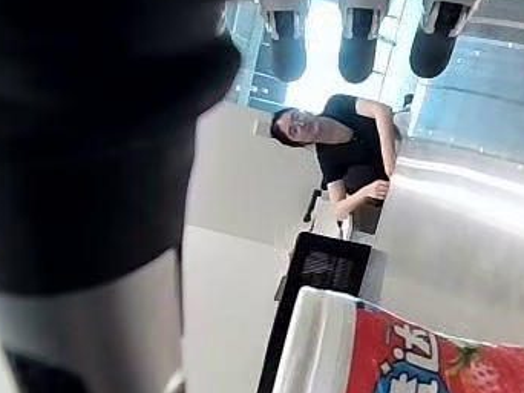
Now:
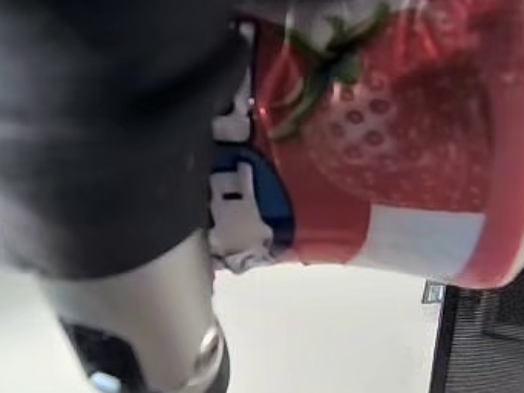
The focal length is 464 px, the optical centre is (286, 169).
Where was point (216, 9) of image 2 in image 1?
on the gripper
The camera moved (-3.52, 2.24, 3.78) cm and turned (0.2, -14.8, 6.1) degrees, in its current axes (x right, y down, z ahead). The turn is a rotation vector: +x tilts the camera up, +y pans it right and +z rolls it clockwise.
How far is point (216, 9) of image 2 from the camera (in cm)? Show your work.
In image 1: it moves with the camera, so can't triangulate
Estimated depth ≈ 6.2 cm
